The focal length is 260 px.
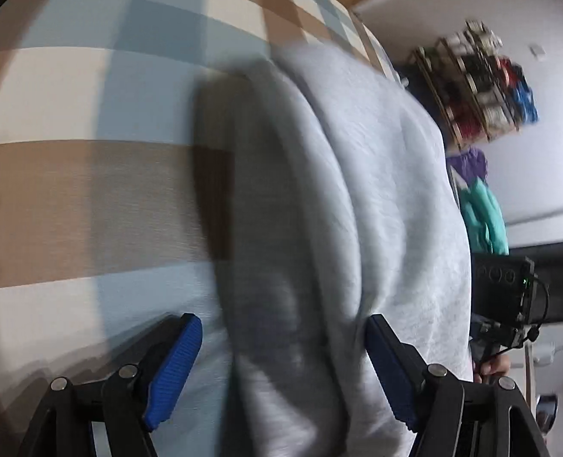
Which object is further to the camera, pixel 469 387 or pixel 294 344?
pixel 294 344

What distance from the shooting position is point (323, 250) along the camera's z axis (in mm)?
112

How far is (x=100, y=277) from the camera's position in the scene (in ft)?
0.313

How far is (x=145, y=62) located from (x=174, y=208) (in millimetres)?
98

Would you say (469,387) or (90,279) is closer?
(469,387)

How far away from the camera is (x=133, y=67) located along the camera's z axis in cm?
11.8

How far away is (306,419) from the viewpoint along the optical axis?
110mm

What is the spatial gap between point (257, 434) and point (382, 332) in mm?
83

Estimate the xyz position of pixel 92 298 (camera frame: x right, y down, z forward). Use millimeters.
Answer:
(-82, 29, 91)

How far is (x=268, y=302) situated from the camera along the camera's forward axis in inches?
4.92

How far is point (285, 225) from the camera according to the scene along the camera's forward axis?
4.96 inches

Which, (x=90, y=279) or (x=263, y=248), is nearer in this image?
(x=90, y=279)

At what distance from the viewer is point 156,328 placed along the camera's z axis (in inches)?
4.24

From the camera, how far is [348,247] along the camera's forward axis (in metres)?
0.111

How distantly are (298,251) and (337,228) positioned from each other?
23mm

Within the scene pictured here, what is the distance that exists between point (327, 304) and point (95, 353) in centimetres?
10.8

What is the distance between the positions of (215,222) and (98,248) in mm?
64

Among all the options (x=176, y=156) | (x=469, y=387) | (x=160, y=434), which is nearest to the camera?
(x=469, y=387)

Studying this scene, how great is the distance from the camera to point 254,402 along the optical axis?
0.368 ft

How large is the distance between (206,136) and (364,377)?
6.09 inches

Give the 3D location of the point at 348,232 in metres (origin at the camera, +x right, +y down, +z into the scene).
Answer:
(0.029, 0.001, 0.111)

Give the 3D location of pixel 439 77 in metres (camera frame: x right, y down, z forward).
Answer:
(0.848, -0.840, 1.076)

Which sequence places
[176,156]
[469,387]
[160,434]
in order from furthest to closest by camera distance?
[176,156]
[160,434]
[469,387]
